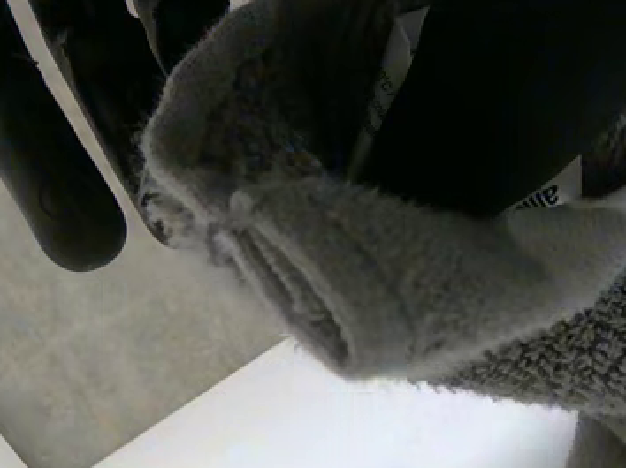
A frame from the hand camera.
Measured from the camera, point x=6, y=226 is sixty-six centimetres away.
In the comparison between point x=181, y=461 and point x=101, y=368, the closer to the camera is point x=181, y=461.
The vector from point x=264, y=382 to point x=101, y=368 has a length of eighteen centimetres.
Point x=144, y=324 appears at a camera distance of seventy centimetres.
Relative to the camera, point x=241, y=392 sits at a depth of sixty-six centimetres.
